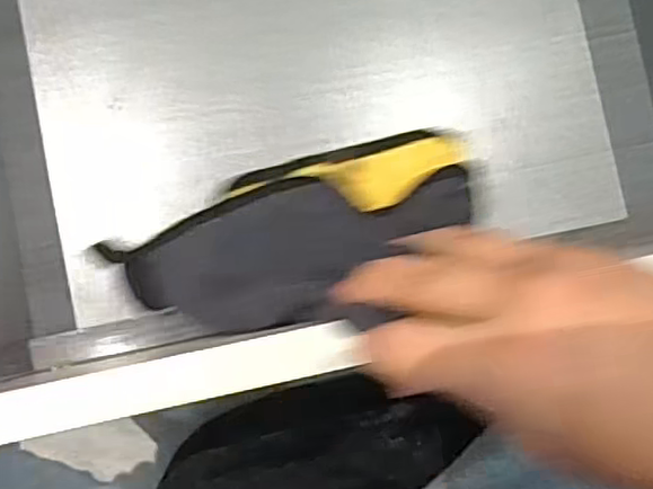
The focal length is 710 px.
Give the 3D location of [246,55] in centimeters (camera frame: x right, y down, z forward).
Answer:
(-5.1, -12.0, 44.9)

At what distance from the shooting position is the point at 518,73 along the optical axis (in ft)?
1.54

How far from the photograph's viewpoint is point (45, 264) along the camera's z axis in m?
0.43

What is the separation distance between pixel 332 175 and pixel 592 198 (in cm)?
22.2

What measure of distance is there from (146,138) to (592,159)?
290mm

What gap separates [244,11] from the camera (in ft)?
1.47

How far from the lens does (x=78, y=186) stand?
435 millimetres

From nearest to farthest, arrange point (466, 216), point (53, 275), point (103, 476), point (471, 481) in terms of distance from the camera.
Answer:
point (466, 216), point (471, 481), point (53, 275), point (103, 476)

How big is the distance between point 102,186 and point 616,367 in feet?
1.09

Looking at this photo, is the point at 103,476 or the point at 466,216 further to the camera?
the point at 103,476

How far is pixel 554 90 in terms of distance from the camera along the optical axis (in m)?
0.47

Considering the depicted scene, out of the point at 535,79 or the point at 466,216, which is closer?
the point at 466,216

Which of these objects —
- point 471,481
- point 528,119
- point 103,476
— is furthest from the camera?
point 103,476

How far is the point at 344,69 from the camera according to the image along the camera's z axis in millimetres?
458

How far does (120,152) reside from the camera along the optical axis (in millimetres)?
439

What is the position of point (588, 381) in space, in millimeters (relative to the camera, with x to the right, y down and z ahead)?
(72, 38, 197)

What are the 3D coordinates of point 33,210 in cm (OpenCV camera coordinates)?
(-17.9, -2.1, 42.8)

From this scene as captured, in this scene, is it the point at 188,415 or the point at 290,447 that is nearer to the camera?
the point at 290,447

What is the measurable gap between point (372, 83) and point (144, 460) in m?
0.43

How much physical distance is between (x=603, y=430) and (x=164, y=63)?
34.6cm

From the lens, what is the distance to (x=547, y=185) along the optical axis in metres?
0.47

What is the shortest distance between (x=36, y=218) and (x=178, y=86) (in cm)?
12.0

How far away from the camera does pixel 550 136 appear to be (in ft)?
1.55
